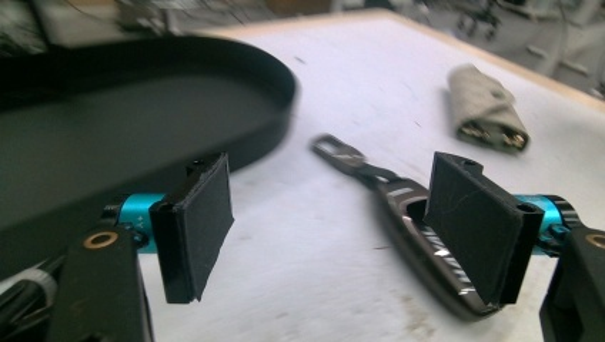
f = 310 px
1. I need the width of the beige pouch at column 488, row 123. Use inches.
It's about 2.0 inches across.
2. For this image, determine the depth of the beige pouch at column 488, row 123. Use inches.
The camera is 10.5 inches from the beige pouch at column 488, row 123.
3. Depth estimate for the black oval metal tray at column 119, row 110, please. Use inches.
The black oval metal tray at column 119, row 110 sits about 9.1 inches away.
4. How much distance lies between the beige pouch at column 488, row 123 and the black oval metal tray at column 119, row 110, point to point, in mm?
~301 millimeters
